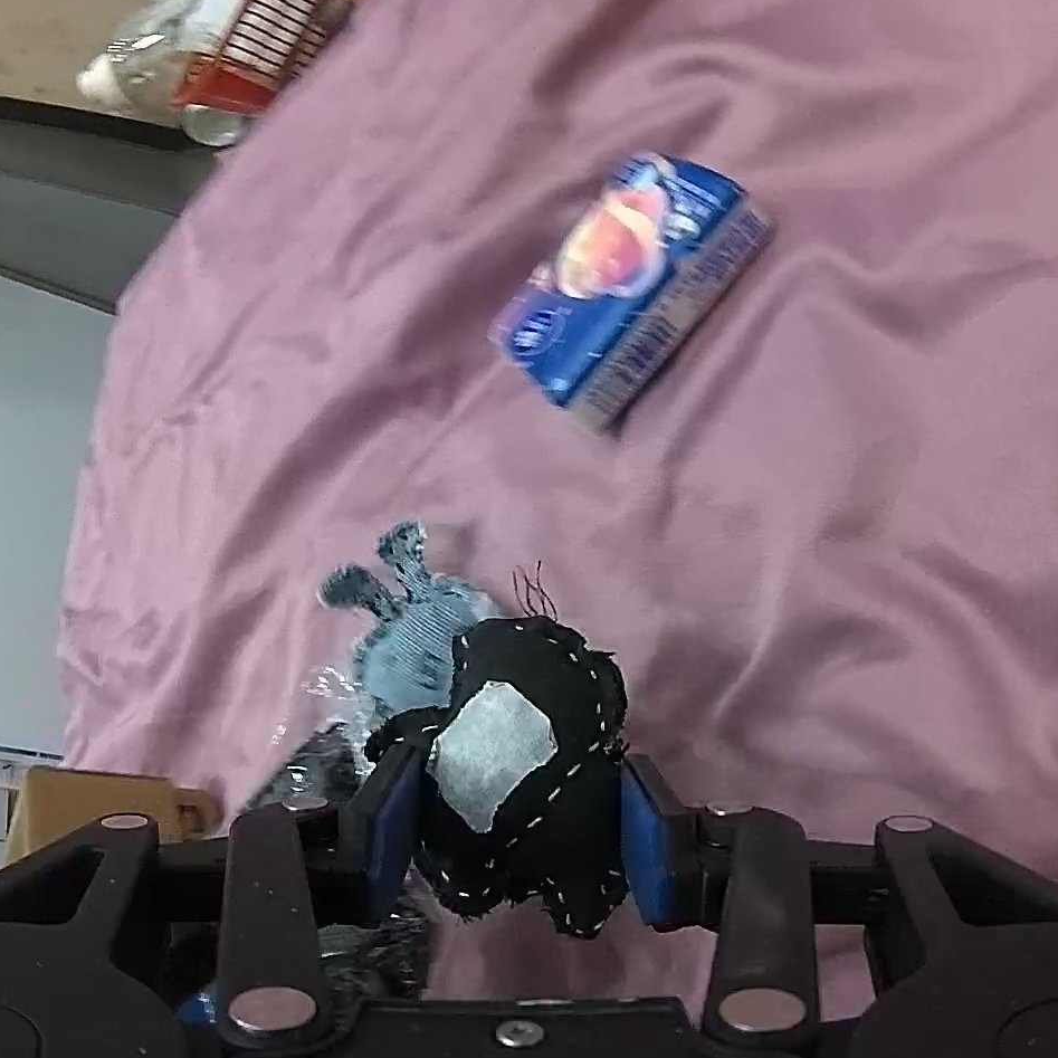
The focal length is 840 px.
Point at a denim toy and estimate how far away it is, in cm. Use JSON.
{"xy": [411, 619], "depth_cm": 22.8}
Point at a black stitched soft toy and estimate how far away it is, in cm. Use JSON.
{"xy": [527, 783], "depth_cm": 12.4}
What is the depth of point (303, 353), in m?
0.364
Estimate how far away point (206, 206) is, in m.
0.533
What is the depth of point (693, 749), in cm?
17.9
